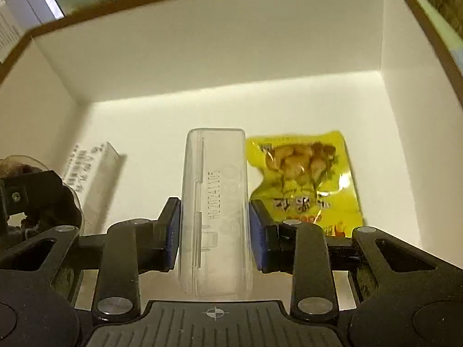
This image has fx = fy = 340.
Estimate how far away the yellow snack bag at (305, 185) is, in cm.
23.7
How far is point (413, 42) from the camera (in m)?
0.190
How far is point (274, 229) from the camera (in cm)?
10.1
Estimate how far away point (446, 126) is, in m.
0.149
